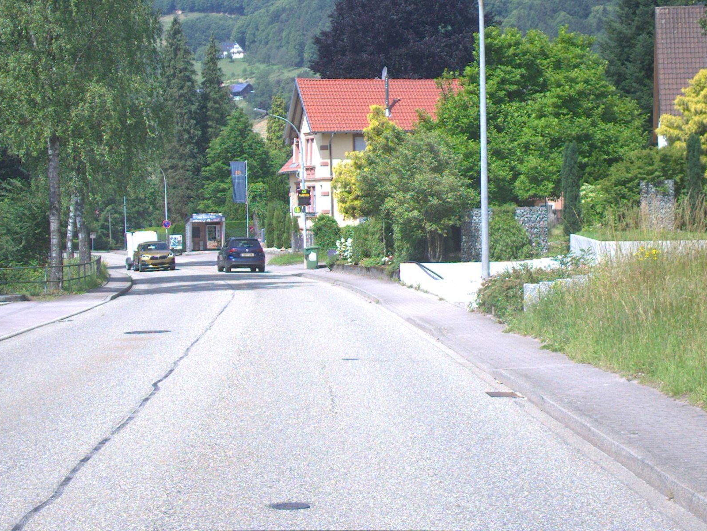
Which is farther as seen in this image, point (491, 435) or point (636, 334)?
point (636, 334)

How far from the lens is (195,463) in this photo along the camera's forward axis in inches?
412

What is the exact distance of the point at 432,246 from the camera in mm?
48956

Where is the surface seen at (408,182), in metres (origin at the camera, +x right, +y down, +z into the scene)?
(1.71, -2.56, 46.81)

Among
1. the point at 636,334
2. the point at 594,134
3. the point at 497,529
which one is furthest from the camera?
the point at 594,134

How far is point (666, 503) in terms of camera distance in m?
8.93

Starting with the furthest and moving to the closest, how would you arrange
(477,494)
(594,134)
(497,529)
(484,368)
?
(594,134) → (484,368) → (477,494) → (497,529)

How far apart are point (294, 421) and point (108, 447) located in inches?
81.4

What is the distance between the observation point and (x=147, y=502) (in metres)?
8.93

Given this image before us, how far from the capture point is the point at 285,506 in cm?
879

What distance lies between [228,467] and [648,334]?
7262 millimetres

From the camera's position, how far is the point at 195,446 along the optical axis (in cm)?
1122

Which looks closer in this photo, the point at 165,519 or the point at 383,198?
the point at 165,519

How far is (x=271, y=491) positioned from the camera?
921cm

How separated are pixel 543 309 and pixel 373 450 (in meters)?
13.1

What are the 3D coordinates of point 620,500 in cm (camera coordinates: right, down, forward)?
(158, 138, 900)

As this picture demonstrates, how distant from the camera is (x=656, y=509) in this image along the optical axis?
28.6 ft

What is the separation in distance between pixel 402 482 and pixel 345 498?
2.57ft

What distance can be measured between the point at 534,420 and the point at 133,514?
5.23 metres

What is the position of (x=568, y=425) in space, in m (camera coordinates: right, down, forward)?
(1.77, 1.31, 12.57)

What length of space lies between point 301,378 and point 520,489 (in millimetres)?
7508

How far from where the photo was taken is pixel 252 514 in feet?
27.8

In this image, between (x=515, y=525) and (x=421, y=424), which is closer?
(x=515, y=525)
